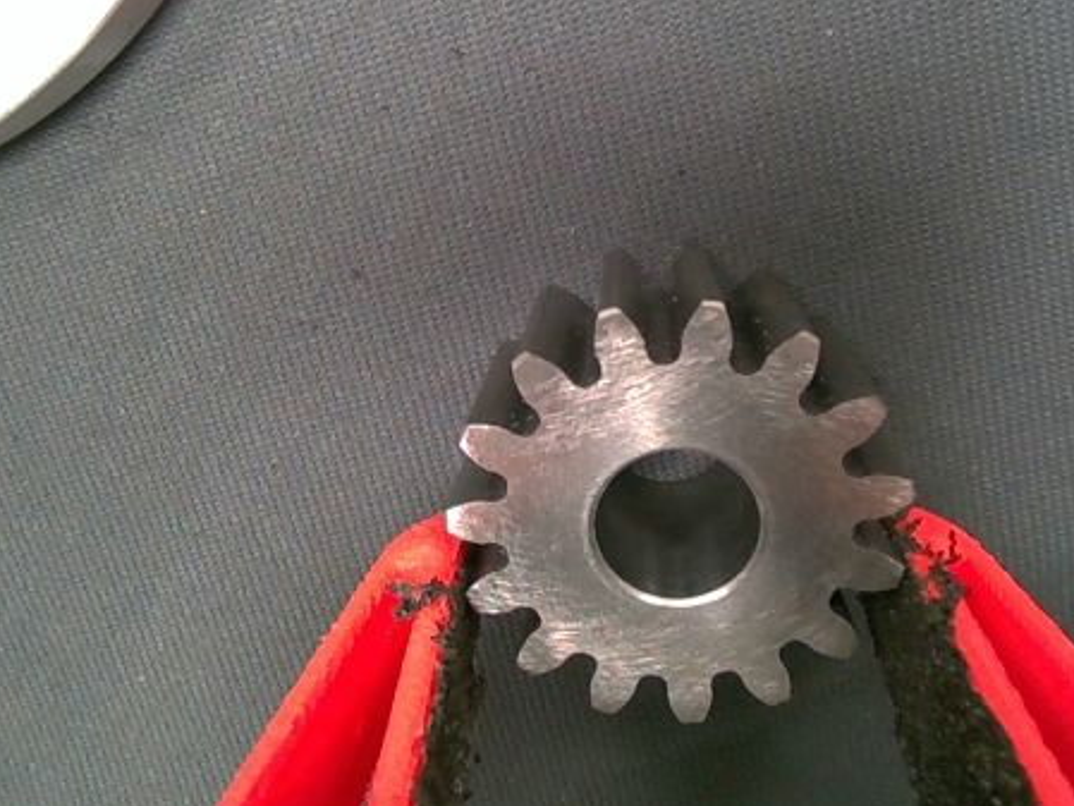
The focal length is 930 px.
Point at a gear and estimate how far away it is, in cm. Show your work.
Location: (670, 577)
Endpoints: (535, 608), (812, 380)
Size in the image = √((812 - 535)² + (608 - 380)²) = 359 px
Physical size ≈ 3.1 cm
Distance = focal length × physical size / size in the image = 930 × 3.1 / 359 = 8.0 cm
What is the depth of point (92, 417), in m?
0.11
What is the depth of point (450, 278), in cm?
10.2
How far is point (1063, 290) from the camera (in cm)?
10.0
